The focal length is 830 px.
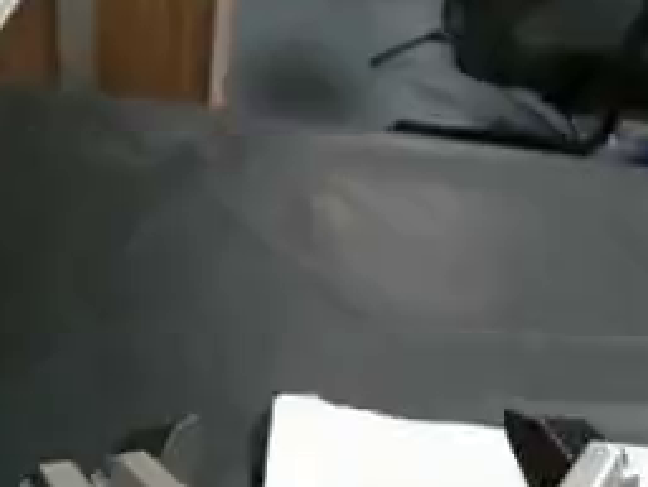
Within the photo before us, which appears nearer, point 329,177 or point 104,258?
point 104,258

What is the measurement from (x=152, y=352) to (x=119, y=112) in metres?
0.158

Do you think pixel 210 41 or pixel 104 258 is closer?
pixel 104 258

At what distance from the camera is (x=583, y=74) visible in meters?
1.447

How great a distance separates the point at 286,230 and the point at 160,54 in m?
0.674

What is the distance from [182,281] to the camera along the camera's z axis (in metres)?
0.314

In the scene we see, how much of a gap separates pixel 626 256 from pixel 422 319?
111mm

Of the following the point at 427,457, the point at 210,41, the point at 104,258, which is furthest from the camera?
the point at 210,41

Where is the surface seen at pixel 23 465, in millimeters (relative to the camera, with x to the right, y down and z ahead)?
(-87, 65, 242)

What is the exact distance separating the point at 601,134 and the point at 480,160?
1.741 meters

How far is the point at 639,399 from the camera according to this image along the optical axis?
30.2 cm

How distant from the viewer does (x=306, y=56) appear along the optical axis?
7.885 feet

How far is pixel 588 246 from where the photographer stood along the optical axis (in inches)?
14.63

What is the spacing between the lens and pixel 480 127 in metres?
2.151

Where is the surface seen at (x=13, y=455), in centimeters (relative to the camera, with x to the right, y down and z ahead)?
(-9.1, 6.2, 24.4)

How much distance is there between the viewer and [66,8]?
3.123 feet

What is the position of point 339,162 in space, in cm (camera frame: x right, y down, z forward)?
(0.7, -3.8, 39.4)

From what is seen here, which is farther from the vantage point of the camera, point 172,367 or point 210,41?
point 210,41

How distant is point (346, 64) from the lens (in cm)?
239.7

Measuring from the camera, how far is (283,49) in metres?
2.411

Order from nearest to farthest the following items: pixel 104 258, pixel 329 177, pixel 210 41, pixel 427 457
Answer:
pixel 427 457 → pixel 104 258 → pixel 329 177 → pixel 210 41

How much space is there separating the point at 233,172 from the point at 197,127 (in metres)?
0.041

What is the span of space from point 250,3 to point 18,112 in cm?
236.8
